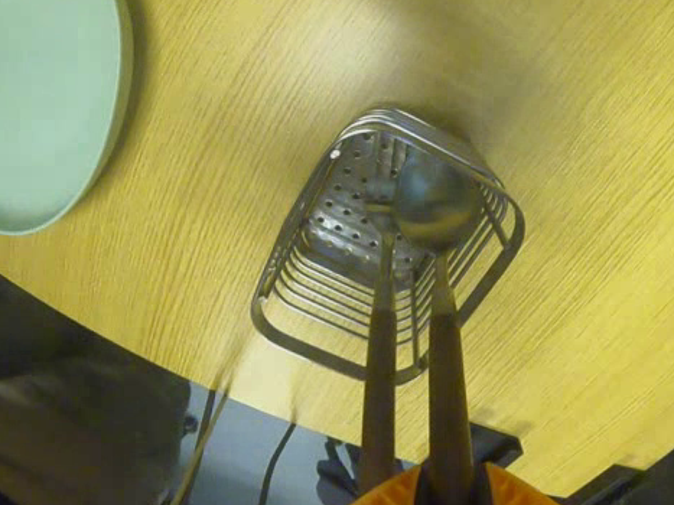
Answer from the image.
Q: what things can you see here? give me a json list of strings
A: ["light green plate", "metal wire basket", "two utensils with brown handles", "wooden table", "cables", "orange gripper tips"]
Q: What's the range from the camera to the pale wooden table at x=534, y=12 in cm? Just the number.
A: 20
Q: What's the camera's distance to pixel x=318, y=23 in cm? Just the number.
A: 22
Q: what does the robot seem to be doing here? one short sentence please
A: it seems to be putting utensils into a metal wire basket or taking them out.
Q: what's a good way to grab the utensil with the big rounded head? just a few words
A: grip it by its brown handle
